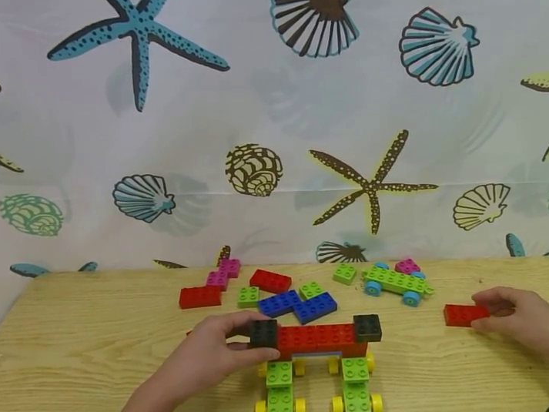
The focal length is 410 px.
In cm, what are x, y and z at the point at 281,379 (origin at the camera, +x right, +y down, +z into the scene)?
(0.9, 23.7, 50.5)

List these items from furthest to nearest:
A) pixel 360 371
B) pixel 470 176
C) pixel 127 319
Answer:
pixel 127 319 > pixel 470 176 > pixel 360 371

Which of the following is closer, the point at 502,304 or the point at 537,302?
the point at 537,302

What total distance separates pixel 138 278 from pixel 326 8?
565 mm

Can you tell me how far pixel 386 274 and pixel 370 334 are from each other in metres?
0.194

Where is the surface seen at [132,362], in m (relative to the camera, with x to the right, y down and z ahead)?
(-0.201, 0.249, 0.614)

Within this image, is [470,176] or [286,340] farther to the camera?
[470,176]

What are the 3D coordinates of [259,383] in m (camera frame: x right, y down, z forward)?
(-0.019, 0.268, 0.562)

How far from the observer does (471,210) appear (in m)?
0.641

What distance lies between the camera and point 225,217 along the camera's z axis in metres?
0.670

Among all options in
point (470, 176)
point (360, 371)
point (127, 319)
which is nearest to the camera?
point (360, 371)

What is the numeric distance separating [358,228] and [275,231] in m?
0.140

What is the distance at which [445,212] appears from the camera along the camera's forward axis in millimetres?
647

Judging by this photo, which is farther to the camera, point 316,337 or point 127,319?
point 127,319

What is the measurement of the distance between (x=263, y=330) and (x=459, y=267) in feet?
1.335

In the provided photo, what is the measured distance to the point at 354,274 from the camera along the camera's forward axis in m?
0.692

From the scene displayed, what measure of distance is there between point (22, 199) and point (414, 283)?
24.30 inches

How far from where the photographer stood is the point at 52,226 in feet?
2.305

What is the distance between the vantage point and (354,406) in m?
0.496

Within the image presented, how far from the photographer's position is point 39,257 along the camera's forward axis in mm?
746

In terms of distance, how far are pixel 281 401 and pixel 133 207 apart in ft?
1.236

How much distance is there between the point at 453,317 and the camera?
605mm

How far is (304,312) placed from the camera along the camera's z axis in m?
0.629
